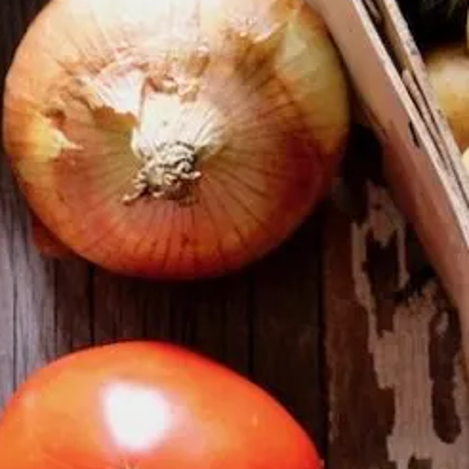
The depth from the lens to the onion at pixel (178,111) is 705 mm.
